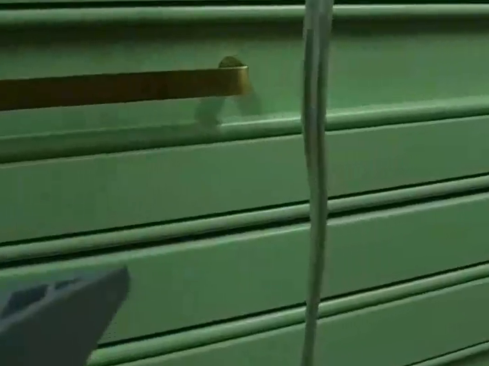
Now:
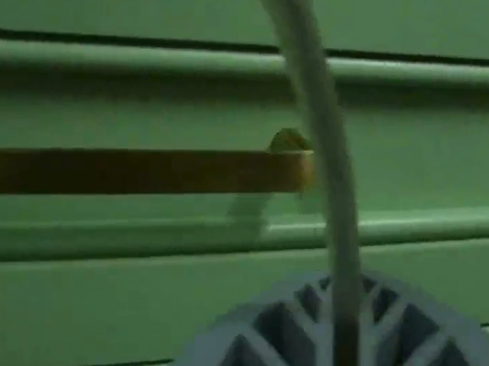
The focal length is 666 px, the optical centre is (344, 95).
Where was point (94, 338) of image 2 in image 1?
[109, 209]
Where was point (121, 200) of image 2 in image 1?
[120, 112]
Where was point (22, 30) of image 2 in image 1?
[47, 2]
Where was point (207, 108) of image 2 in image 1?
[172, 46]
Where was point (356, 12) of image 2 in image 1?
out of view
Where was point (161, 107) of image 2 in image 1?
[141, 47]
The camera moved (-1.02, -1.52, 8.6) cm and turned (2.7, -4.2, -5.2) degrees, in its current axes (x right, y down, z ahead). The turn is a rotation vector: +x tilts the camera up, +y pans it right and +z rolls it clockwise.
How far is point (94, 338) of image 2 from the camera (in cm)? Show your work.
Same point in image 1: (109, 209)
Lens distortion: too large to triangulate
Depth by eye ≈ 16.7 cm
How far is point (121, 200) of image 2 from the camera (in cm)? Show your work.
Same point in image 1: (120, 112)
Lens distortion: small
With the camera's turn undone = (120, 112) rotated by (-2.7, 4.2, 5.2) degrees = (171, 125)
Parallax in y = 125 − 200 = -75 px
Pixels from centre = 125 − 95 = 30 px
Depth = (focal length × move down − pixels from centre × move ahead) / parallax = (666 × (-1.52) − 30 × 8.6) / (-75) = (-1012.32 − 258) / (-75) = -1270.32 / (-75) = 16.9 cm
